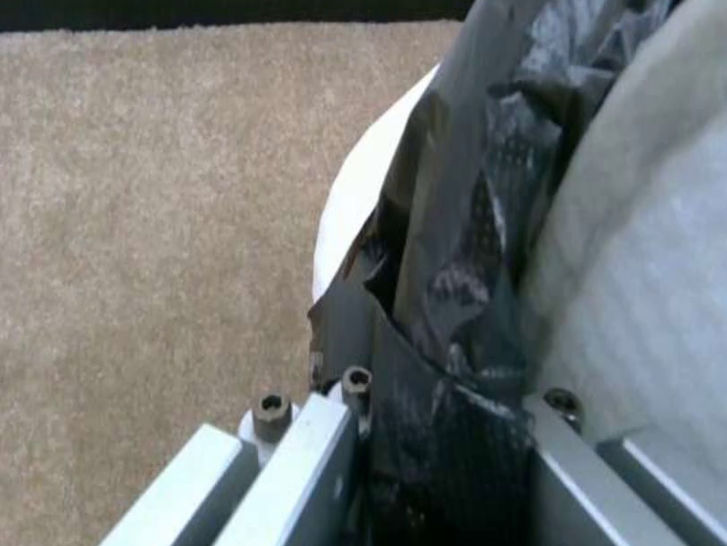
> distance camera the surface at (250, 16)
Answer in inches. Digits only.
22.3
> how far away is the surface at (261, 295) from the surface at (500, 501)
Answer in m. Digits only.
0.395
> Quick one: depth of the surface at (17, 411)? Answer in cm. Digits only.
36.4
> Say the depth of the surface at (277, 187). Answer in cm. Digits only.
50.3
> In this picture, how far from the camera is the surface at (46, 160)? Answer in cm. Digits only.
44.6
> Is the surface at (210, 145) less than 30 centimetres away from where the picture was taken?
No.
